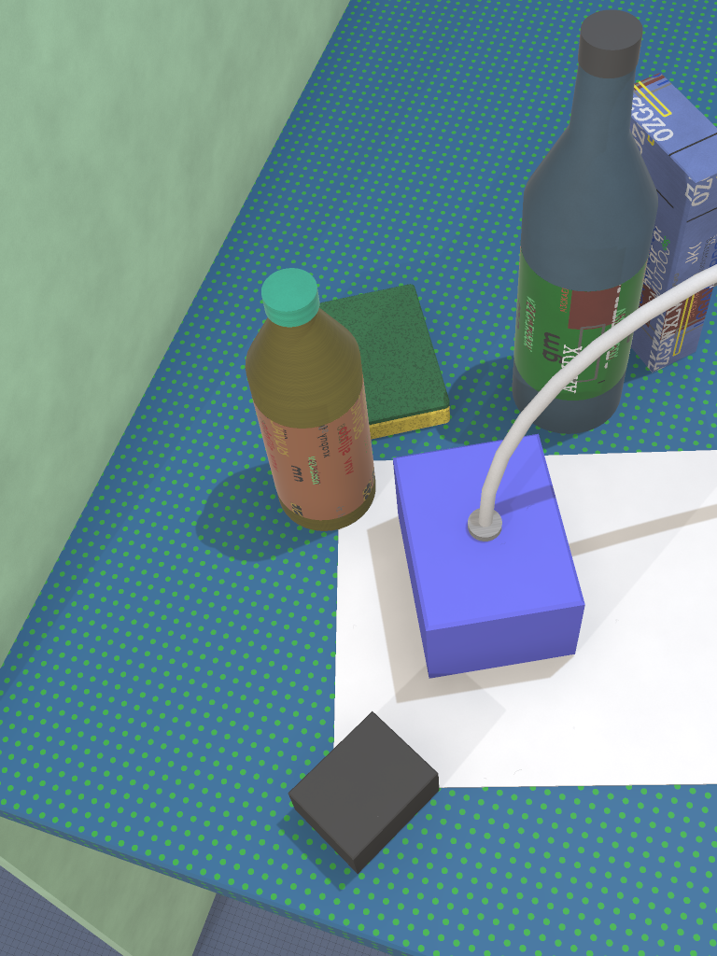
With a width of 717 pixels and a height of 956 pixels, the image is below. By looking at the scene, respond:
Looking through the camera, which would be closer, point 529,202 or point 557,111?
point 529,202

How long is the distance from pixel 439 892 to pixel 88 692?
0.815ft

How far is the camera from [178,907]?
1.265 meters

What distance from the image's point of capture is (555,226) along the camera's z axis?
66.2 centimetres

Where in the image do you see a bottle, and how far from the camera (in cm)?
(311, 406), 67.0 cm

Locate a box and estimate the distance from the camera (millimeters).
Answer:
(365, 792), 666 millimeters

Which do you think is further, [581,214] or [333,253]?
[333,253]

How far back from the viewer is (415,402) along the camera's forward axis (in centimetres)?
81.3

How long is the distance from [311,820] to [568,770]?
0.153 meters

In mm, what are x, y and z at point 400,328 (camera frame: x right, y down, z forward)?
(29, -106, 847)

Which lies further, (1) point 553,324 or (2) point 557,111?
(2) point 557,111

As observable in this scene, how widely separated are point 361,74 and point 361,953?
3.089 ft

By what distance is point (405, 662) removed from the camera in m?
0.740

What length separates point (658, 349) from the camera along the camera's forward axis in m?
0.817

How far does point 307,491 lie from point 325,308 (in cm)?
17.2

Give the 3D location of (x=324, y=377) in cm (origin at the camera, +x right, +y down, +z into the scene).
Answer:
(-1.9, -5.6, 66.4)

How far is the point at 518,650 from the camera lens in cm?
71.4

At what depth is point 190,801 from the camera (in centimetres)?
70.6

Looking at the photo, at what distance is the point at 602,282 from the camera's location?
0.686 metres
